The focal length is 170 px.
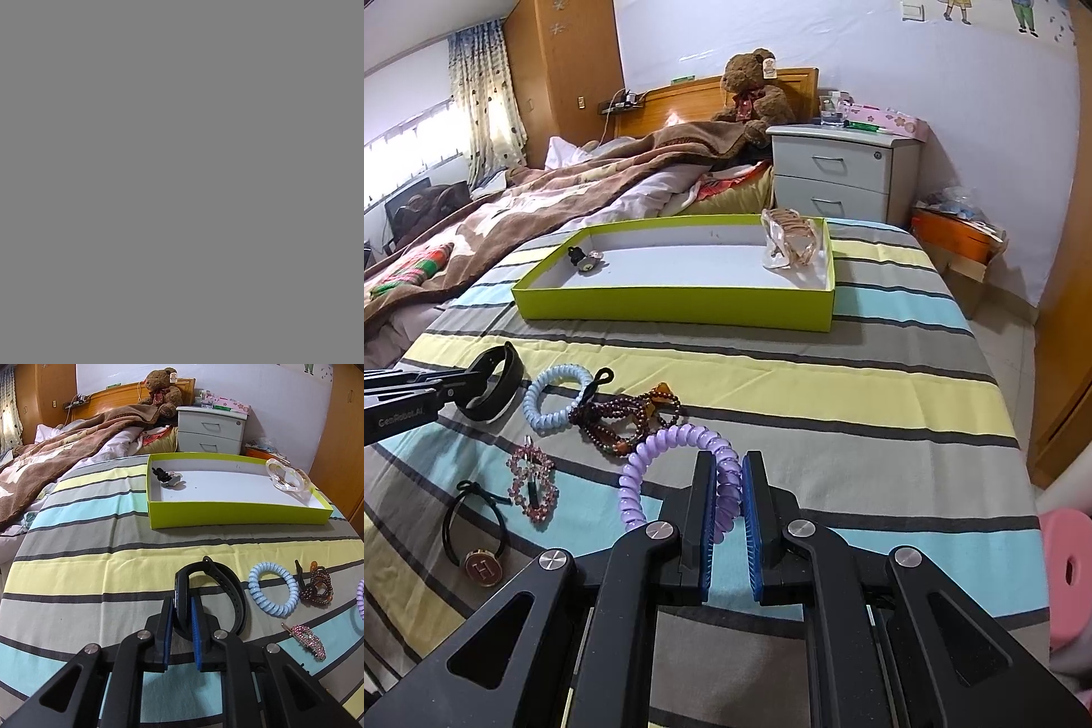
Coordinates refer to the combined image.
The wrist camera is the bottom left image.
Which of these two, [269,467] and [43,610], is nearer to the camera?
[43,610]

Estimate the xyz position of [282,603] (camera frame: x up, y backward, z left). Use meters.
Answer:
(-0.051, -0.130, -0.091)

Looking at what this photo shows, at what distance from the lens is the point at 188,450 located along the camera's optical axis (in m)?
0.96

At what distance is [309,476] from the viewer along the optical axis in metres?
1.06

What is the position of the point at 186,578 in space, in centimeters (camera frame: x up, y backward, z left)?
(-2.4, -12.6, -0.3)

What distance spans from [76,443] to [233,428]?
34.19 inches

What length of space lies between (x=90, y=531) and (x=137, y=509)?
63mm

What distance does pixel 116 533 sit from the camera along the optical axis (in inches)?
6.92

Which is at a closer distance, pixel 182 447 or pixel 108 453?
pixel 108 453

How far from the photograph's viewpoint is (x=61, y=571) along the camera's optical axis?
141 mm

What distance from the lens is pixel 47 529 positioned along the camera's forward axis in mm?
181

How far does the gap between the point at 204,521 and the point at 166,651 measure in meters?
0.14

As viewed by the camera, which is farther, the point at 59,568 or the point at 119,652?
the point at 59,568

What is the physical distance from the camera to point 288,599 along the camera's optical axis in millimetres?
132

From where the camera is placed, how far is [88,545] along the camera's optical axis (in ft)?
0.54

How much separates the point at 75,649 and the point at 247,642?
0.437 feet

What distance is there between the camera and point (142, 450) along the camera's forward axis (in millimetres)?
743

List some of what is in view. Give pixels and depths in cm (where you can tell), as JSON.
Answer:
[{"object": "lime green tray", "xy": [237, 517], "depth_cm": 18.1}, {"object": "clear bangle", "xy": [287, 478]}, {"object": "teddy bear", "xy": [162, 389]}, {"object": "blue spiral hair tie", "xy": [273, 588]}, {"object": "pink rhinestone clip", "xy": [307, 637], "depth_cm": 10.3}, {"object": "white nightstand", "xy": [209, 432], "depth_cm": 83.5}]
